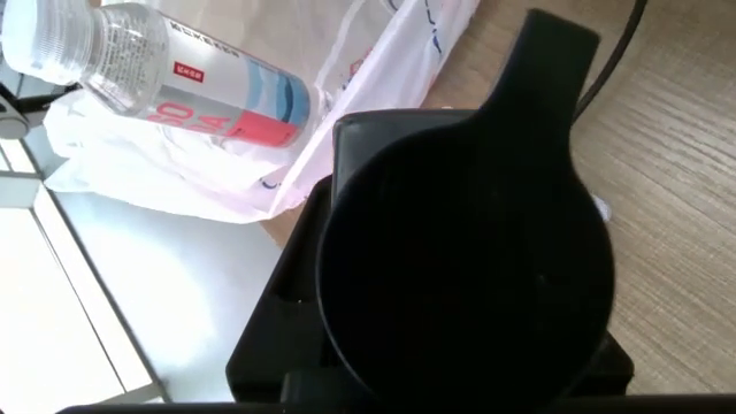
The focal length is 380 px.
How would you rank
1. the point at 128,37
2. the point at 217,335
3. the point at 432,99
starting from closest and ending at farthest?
1. the point at 128,37
2. the point at 432,99
3. the point at 217,335

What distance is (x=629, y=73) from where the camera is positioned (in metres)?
0.191

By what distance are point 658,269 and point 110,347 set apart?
2126 millimetres

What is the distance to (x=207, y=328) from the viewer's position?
4.953 feet

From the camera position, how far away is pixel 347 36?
0.305 meters

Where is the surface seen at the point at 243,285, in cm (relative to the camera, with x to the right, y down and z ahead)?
(-46.2, 30.4, 139.3)

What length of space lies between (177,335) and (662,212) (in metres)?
1.827

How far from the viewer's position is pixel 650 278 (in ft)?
0.622

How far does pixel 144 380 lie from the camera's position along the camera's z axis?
5.486 feet

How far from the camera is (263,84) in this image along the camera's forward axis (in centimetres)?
22.9

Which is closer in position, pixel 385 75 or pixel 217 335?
pixel 385 75

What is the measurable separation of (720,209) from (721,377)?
0.262 ft

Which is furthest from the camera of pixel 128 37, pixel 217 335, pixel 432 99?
pixel 217 335

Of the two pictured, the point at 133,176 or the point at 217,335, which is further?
the point at 217,335

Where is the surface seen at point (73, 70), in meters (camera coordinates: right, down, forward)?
(-0.128, -0.058, 0.162)

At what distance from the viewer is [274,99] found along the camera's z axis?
23.7 cm

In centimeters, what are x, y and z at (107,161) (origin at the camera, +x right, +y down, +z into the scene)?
(-16.0, -2.6, 22.9)

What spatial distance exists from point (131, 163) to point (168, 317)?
1.696m

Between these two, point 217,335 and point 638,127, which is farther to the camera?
point 217,335

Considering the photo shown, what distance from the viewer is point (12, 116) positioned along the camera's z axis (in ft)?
4.595

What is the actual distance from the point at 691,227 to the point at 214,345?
161.6 centimetres

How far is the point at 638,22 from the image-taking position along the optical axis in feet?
0.618

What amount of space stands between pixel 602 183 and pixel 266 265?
1.248m
